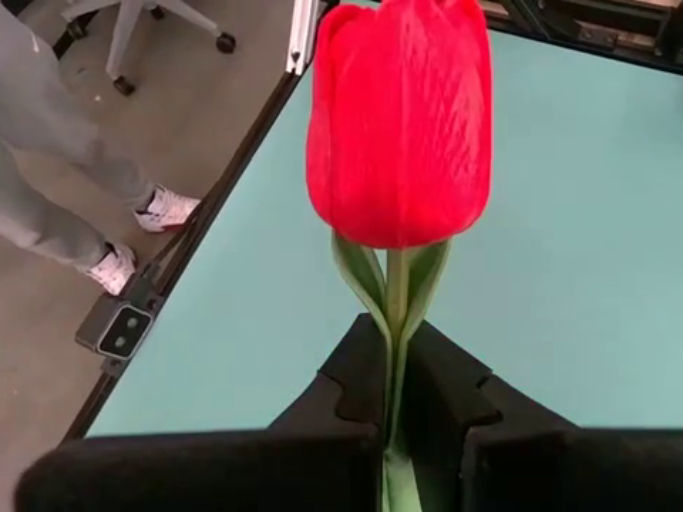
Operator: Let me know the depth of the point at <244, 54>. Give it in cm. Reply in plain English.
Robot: The distance from the camera to the point at <244, 54> is 169.9 cm.
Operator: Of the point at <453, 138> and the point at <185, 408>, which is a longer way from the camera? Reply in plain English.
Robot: Of the point at <453, 138> and the point at <185, 408>, the one with the larger depth is the point at <185, 408>.
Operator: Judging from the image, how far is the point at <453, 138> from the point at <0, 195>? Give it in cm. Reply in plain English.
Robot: A straight line from the point at <453, 138> to the point at <0, 195> would be 102.3 cm long.
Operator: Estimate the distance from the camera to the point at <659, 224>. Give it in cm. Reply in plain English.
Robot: In camera coordinates, the point at <659, 224> has a depth of 38.4 cm.
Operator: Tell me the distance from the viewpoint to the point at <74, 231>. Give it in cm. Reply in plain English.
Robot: From where the picture was taken, the point at <74, 231> is about 109.7 cm away.
